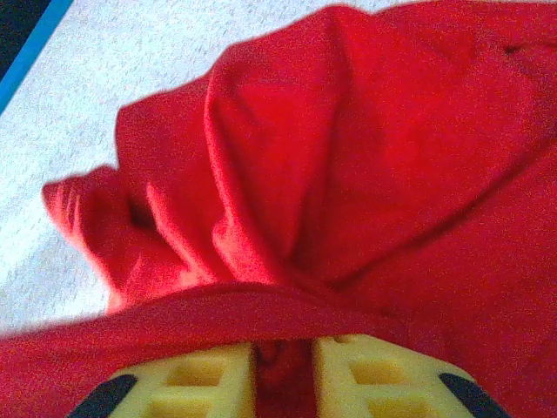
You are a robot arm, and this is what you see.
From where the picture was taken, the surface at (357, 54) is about nineteen centimetres away.
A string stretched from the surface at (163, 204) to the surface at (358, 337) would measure thirteen centimetres.
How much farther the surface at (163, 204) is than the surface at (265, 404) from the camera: nine centimetres.
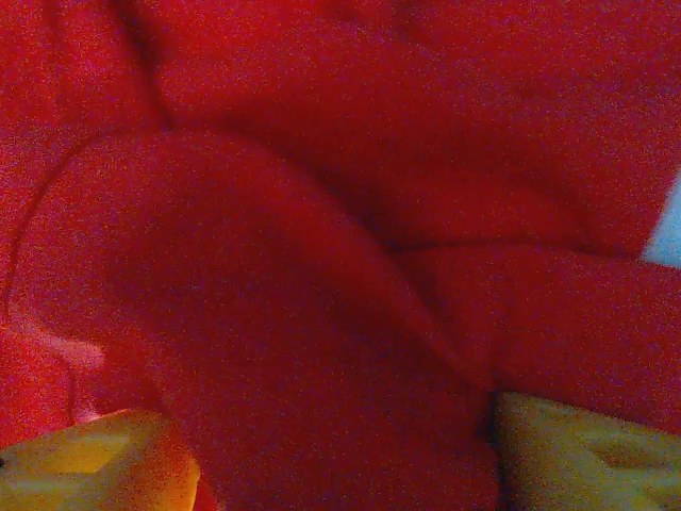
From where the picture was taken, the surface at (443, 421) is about eight centimetres away.
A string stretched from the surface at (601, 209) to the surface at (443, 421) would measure five centimetres.
